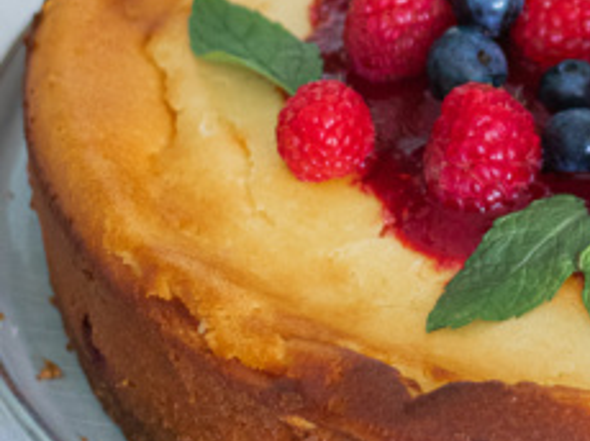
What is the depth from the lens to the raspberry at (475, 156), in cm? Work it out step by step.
Opposite edges: (482, 83), (482, 213)
True span parallel to the image plane ≈ 2.4 cm
Span in the image = 213 - 83 = 130 px
Focal length ≈ 4480 px
Depth = focal length · true span / span in the image = 4480 · 2.4 / 130 = 82.7 cm
